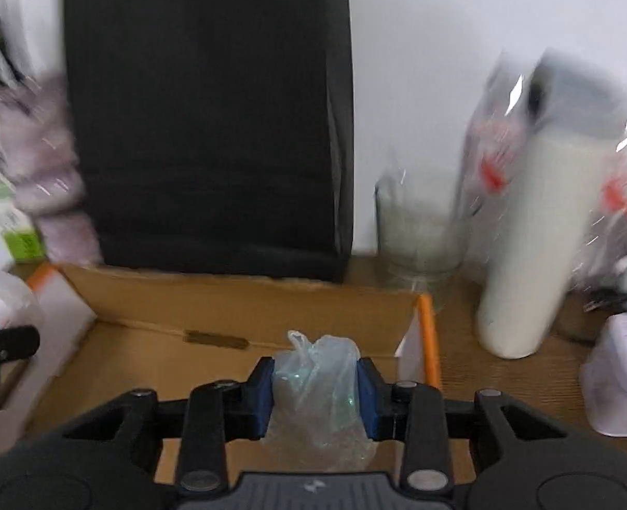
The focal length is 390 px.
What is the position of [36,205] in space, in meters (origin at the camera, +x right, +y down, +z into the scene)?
(-0.300, -0.057, 0.338)

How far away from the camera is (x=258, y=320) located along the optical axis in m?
0.293

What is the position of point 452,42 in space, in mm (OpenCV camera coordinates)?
(121, -189, 289)

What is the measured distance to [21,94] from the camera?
10.68 inches

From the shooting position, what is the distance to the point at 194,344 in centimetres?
31.4

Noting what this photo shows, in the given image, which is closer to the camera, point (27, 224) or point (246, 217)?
point (246, 217)

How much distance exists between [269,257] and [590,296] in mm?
333

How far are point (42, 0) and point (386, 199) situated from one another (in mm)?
464

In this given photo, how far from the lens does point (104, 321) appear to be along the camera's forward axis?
341mm

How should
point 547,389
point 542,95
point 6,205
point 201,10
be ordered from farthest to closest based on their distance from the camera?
point 6,205, point 547,389, point 201,10, point 542,95

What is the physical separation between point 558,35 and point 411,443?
14.20 inches

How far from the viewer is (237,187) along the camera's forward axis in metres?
0.295

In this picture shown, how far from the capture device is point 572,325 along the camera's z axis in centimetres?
30.7

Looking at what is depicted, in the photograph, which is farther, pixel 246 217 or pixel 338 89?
pixel 246 217

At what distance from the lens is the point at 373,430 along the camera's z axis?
9.1 cm

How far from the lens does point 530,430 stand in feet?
0.231

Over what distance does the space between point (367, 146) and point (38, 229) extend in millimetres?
431
